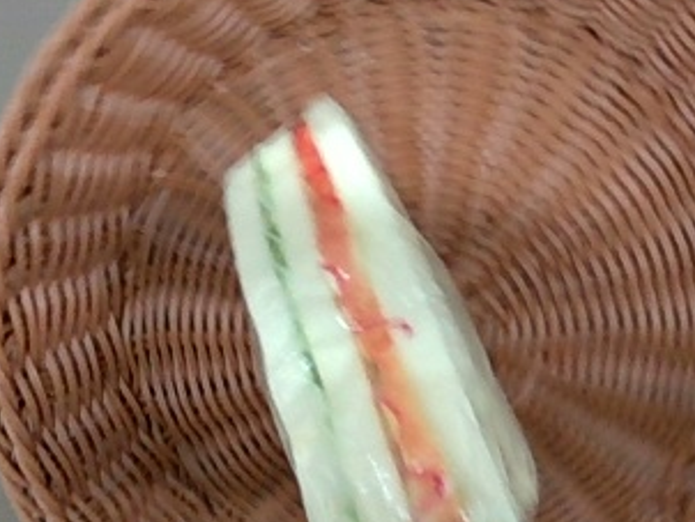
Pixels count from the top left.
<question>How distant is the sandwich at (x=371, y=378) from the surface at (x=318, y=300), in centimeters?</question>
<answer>3.0 cm.</answer>
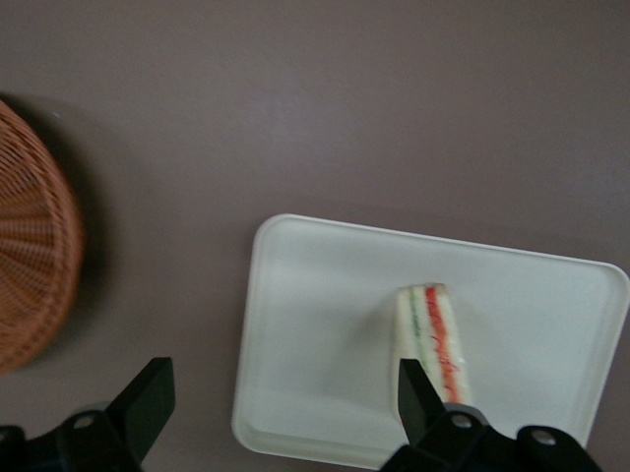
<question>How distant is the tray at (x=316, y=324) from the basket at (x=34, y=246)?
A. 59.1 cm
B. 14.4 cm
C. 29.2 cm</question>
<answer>C</answer>
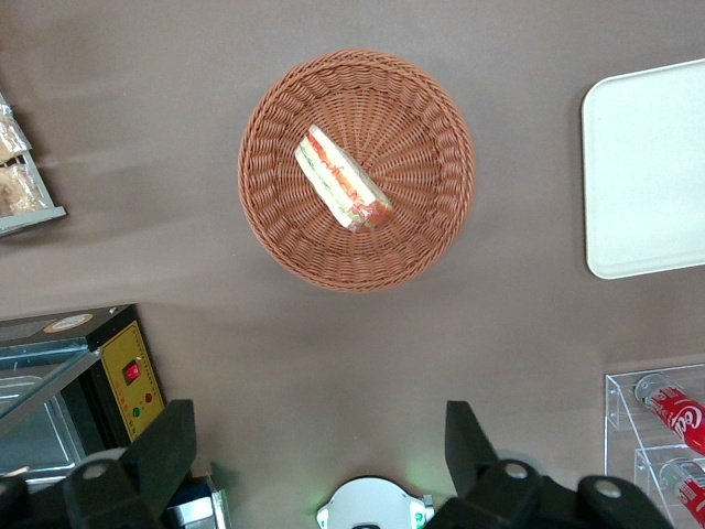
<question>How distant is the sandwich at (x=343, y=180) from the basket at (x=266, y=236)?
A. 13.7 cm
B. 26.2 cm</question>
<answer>A</answer>
